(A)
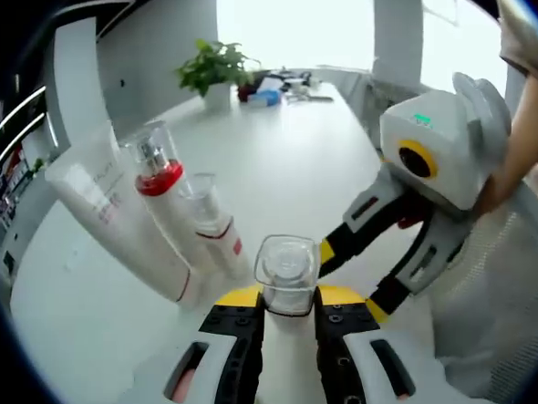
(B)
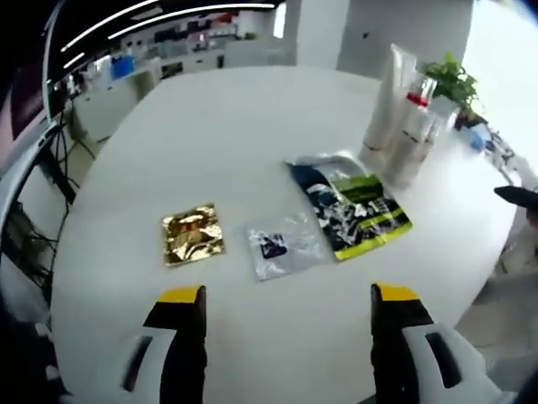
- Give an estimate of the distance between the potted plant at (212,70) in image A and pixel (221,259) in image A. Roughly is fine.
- 83 cm
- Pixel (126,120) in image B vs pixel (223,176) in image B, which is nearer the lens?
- Pixel (223,176) in image B
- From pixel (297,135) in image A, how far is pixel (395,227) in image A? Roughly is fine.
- 34 cm
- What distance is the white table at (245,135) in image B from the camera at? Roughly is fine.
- 31 cm
